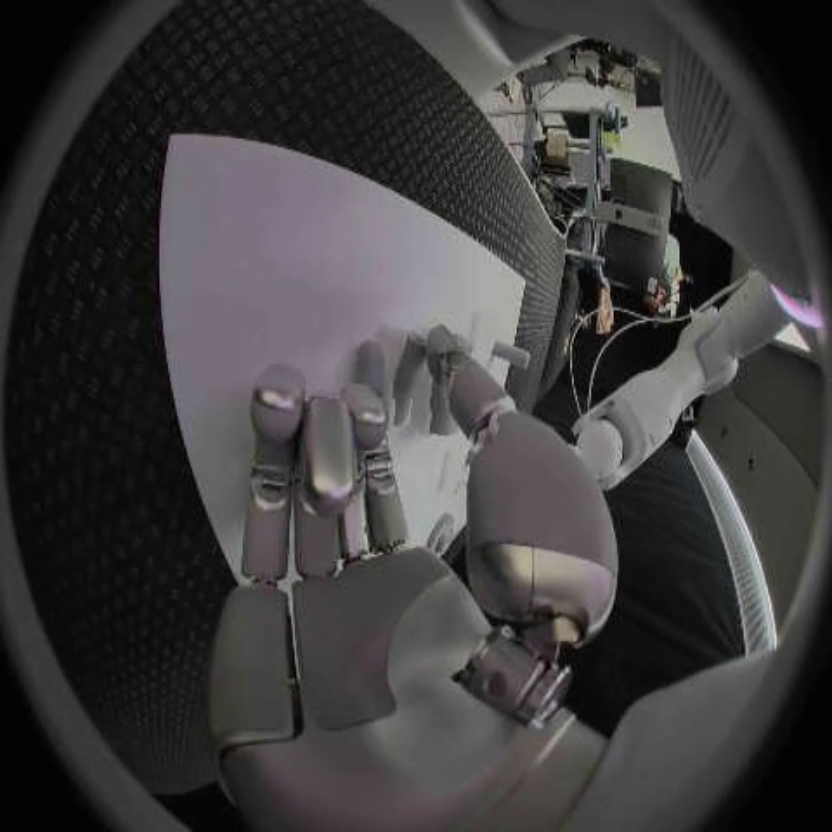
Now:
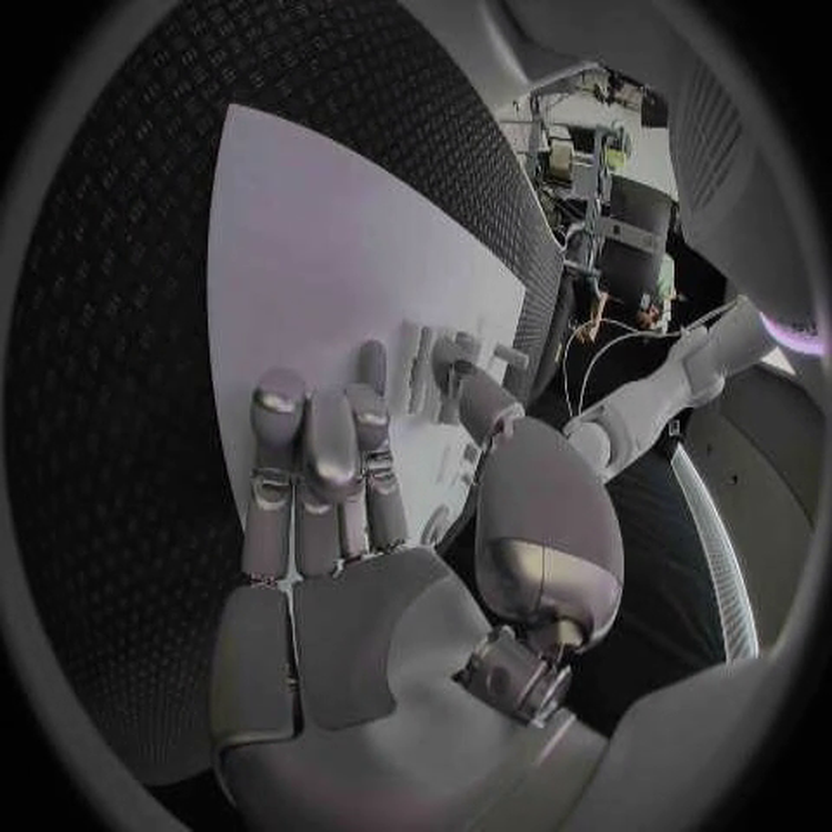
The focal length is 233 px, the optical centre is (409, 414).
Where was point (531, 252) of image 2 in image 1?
[530, 244]
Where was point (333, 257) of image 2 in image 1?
[308, 273]
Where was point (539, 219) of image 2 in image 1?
[538, 210]
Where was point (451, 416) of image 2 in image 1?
[447, 424]
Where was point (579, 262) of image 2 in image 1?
[582, 250]
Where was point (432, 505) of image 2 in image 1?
[436, 513]
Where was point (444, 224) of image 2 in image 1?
[431, 224]
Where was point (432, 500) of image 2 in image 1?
[435, 507]
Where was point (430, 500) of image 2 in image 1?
[433, 507]
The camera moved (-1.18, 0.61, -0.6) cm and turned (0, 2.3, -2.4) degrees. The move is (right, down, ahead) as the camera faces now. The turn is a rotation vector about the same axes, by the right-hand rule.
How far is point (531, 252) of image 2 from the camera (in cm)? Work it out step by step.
In image 1: (530, 244)
Lens distortion: too large to triangulate
Depth ≈ 31.0 cm
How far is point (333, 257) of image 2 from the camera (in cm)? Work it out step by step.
In image 1: (308, 273)
Lens distortion: too large to triangulate
Depth ≈ 10.0 cm
